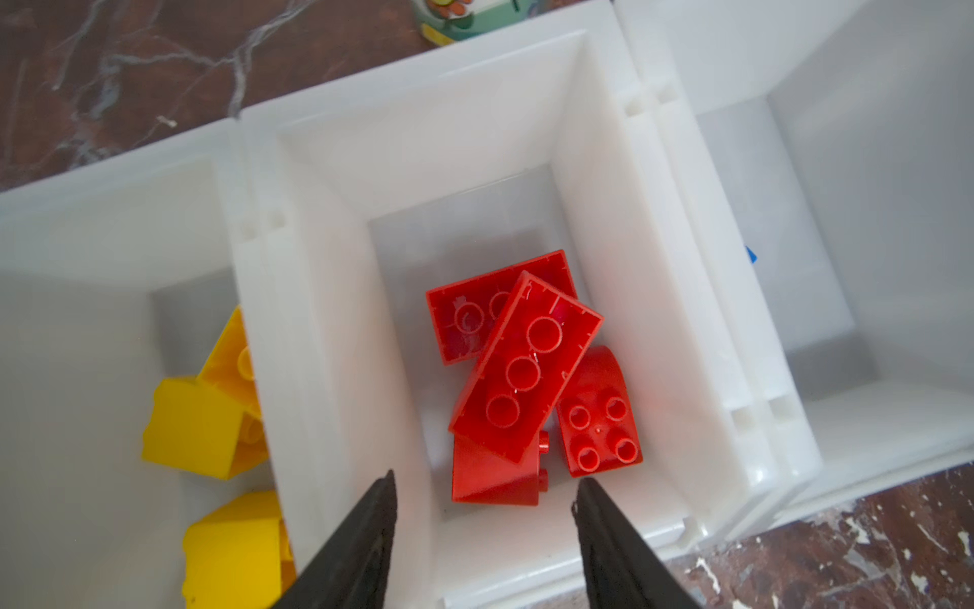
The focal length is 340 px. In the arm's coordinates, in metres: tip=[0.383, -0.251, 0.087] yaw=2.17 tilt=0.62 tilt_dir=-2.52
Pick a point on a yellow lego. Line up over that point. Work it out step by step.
Yellow lego: pixel (241, 572)
Spot straight below the gripper: (487, 448)
Offset right in the image: about -0.098 m
Offset up in the image: about -0.043 m
Image right, in the arm's axes = (cos(yaw), sin(yaw)) = (cos(2.17), sin(2.17)) = (-0.564, 0.826)
Image up, in the arm's axes = (-sin(yaw), cos(yaw)) = (-0.826, -0.564)
Move = offset right * image right + offset up * image up = -0.098 * (-0.564, 0.826) + (-0.043) * (-0.826, -0.564) = (0.091, -0.057) m
Target = tip + move = (0.383, -0.251) + (0.091, -0.057) = (0.474, -0.308) m
Distance to move = sqrt(0.091^2 + (-0.057)^2) = 0.107 m
Lined up before moving (within 0.02 m)? 0.107 >= 0.02, so no
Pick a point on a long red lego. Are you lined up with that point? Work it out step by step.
Long red lego: pixel (546, 328)
Spot straight below the gripper: (487, 448)
Offset right in the image: about 0.023 m
Offset up in the image: about 0.046 m
Image right, in the arm's axes = (cos(yaw), sin(yaw)) = (cos(2.17), sin(2.17)) = (-0.564, 0.826)
Image up, in the arm's axes = (-sin(yaw), cos(yaw)) = (-0.826, -0.564)
Move = offset right * image right + offset up * image up = 0.023 * (-0.564, 0.826) + 0.046 * (-0.826, -0.564) = (-0.051, -0.007) m
Target = tip + move = (0.383, -0.251) + (-0.051, -0.007) = (0.332, -0.258) m
Distance to move = sqrt((-0.051)^2 + (-0.007)^2) = 0.051 m
Lined up (within 0.02 m)? 0.051 >= 0.02, so no
